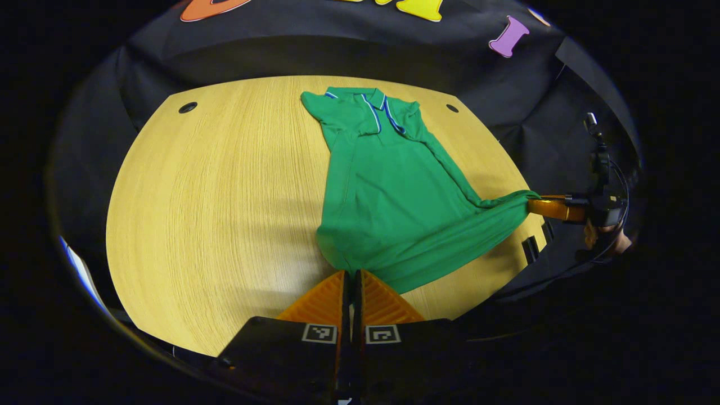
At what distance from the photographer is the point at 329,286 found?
0.115 metres

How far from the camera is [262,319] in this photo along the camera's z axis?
0.064 m

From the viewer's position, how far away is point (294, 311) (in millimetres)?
83

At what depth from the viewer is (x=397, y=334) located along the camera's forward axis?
60 mm

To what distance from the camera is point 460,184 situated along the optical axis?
0.862 ft

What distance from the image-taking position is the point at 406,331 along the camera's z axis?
6.2 cm
